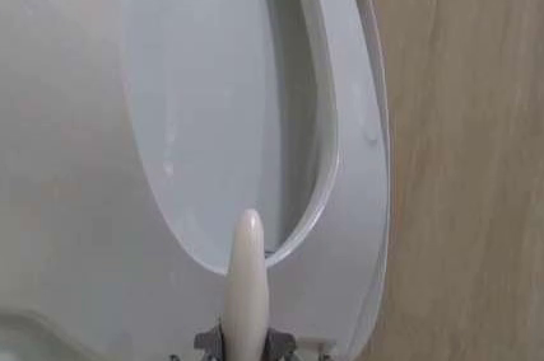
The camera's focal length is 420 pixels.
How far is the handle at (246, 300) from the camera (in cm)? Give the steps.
Physical size ~ 2.1 cm
Endpoints: (224, 300), (269, 300)
Size in pixels = 269 - 224 = 45 px
Depth = focal length * physical size / size in pixels = 420 * 2.1 / 45 = 19.6 cm
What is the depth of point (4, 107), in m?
0.189
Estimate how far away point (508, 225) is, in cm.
57.2
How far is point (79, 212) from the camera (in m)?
0.220
